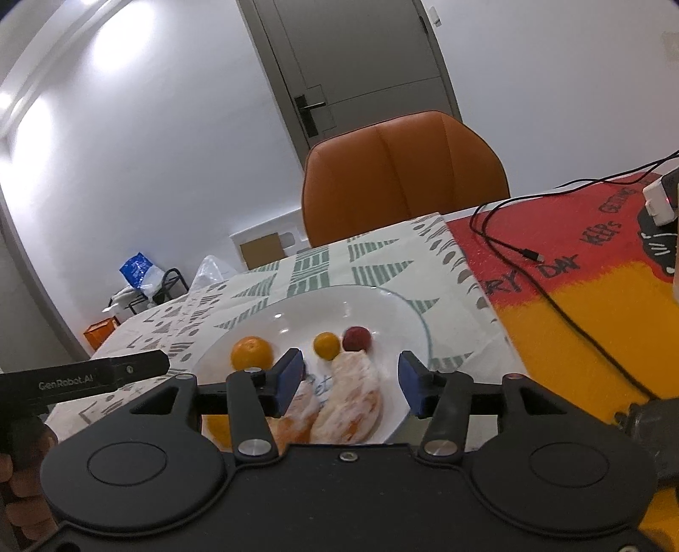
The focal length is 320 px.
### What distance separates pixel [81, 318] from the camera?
Pixel [81, 318] sits about 2.041m away.

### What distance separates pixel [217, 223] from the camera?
Pixel [217, 223] sits about 1.728m away.

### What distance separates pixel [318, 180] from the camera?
Pixel [318, 180] sits about 0.675m away.

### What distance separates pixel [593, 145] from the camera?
Pixel [593, 145] sits about 0.586m away.

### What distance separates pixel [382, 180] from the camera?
Pixel [382, 180] sits about 0.715m away.

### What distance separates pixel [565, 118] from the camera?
Pixel [565, 118] sits about 0.657m away.

